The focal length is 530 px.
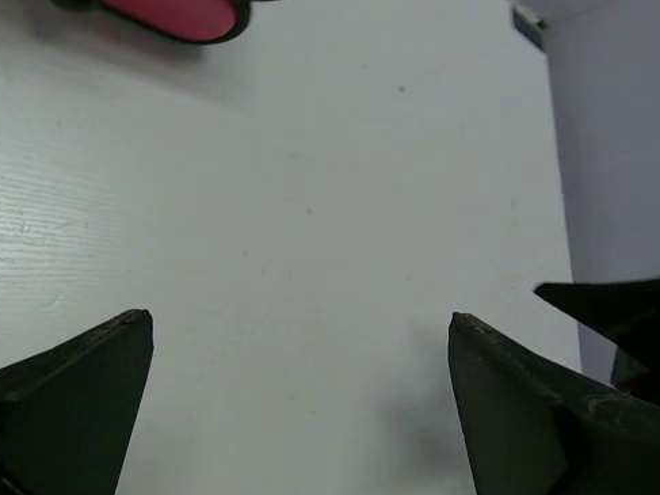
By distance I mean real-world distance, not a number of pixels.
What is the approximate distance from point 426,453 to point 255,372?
203 millimetres

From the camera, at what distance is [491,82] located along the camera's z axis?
66.5 cm

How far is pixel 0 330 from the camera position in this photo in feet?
0.792

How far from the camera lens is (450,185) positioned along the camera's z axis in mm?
556

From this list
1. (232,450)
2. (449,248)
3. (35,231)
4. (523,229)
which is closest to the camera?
(35,231)

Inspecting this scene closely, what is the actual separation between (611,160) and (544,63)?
0.177m

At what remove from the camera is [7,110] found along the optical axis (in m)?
0.258

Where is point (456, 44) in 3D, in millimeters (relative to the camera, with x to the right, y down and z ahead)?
(143, -230, 612)

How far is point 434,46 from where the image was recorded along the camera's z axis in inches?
22.70

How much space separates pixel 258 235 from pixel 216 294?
54 millimetres

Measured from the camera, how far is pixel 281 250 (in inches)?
14.76

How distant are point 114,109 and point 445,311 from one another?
0.347m

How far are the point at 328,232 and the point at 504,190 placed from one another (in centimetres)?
32.2

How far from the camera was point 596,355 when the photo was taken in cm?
75.4

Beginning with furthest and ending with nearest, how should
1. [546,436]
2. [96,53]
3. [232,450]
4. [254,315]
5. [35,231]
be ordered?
[254,315] > [232,450] > [96,53] > [35,231] > [546,436]

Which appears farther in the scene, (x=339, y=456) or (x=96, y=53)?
(x=339, y=456)

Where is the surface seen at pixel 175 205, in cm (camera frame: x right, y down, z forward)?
(-9.3, -2.5, 31.9)

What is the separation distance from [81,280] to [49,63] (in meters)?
0.115

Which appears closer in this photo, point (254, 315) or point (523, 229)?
point (254, 315)

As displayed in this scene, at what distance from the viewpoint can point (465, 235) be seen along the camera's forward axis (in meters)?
0.565

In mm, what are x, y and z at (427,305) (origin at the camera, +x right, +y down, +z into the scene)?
(90, 54, 495)

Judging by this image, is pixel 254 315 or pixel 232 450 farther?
pixel 254 315

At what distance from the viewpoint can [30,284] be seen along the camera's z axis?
0.832 ft
